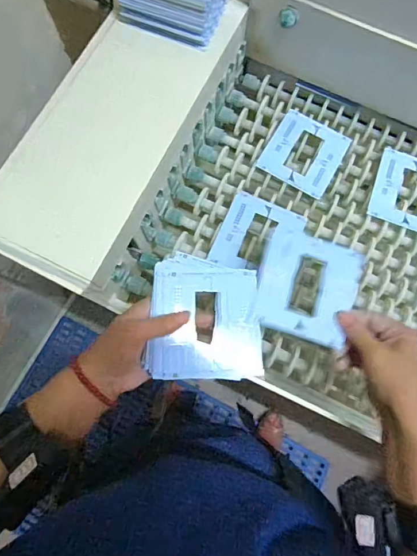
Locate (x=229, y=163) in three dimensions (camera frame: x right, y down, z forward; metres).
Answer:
(0.030, -0.163, 0.548)

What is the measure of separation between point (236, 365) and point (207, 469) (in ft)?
0.393

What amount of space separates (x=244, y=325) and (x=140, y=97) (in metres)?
0.291

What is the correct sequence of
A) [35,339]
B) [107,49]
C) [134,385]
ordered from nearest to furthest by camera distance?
[134,385] → [107,49] → [35,339]

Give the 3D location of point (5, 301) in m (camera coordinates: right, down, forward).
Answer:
(-0.748, 0.082, 1.494)

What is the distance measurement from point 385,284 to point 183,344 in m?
0.282

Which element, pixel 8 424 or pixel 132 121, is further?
pixel 132 121

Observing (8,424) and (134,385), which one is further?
(134,385)

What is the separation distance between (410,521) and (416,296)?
266mm

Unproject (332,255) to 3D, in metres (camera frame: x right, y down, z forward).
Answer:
(0.141, -0.026, 0.441)

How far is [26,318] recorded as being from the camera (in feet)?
5.065

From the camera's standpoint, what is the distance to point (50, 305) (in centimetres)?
153.5

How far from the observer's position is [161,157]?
439 millimetres

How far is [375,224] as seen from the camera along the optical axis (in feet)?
1.742

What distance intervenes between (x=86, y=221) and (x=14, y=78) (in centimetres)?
44.7

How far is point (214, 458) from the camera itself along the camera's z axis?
44.3 cm

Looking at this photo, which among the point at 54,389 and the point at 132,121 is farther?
the point at 132,121

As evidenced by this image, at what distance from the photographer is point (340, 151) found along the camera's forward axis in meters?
0.539

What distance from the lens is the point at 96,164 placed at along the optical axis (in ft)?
1.443

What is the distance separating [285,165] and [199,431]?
0.358 m

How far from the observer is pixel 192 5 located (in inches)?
16.21

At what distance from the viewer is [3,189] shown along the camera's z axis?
1.415ft

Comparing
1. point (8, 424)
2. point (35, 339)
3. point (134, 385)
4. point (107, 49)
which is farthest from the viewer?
point (35, 339)
